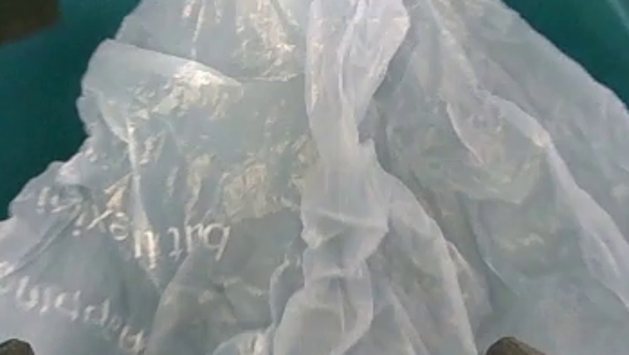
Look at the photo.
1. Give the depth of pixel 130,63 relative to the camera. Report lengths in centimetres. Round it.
23
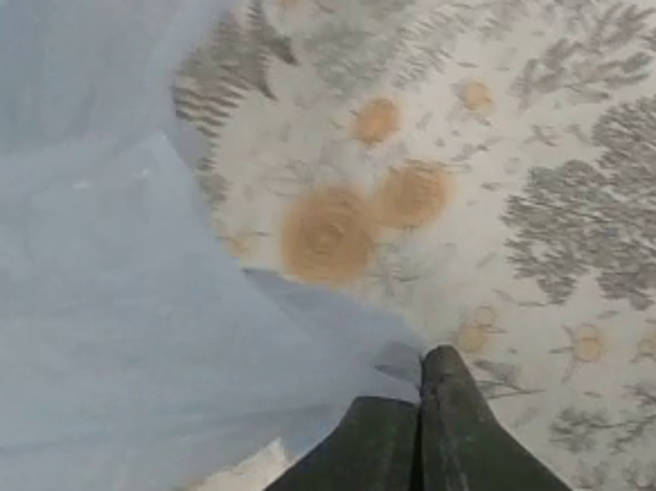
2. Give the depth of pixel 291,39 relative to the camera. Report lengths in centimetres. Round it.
46
